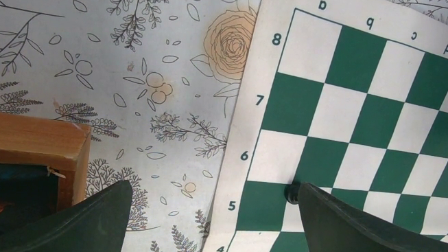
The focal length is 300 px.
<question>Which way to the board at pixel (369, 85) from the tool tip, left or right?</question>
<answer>right</answer>
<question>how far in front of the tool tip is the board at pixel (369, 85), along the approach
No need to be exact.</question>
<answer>8 cm</answer>
